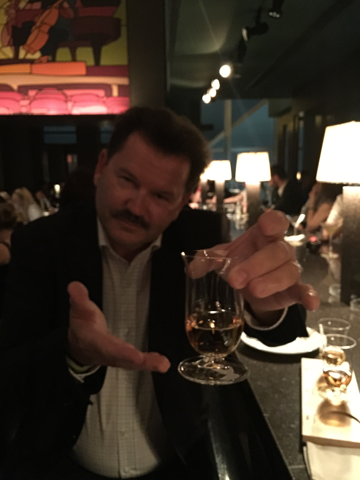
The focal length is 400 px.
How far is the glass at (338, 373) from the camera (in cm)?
79.0
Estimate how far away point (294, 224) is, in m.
2.497
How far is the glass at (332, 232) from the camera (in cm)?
212.7
